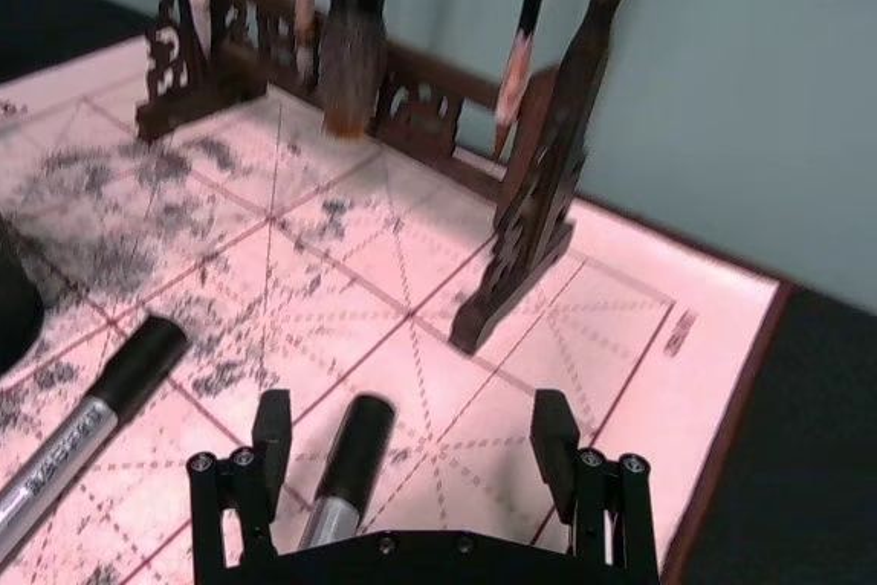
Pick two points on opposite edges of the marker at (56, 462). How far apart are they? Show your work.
Actual size ≈ 1.7 cm
Opposite edges: (39, 447), (73, 477)
Size in pixels = √((73 − 39)² + (477 − 447)²) = 45 px
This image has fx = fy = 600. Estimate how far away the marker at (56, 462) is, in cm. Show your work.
Depth = focal length × actual size / size in pixels = 600 × 1.7 / 45 = 22.7 cm
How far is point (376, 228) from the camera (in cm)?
34.9
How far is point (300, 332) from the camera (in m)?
0.287
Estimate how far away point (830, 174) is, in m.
0.313
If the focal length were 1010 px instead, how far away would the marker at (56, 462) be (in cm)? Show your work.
Depth = focal length × actual size / size in pixels = 1010 × 1.7 / 45 = 38.2 cm
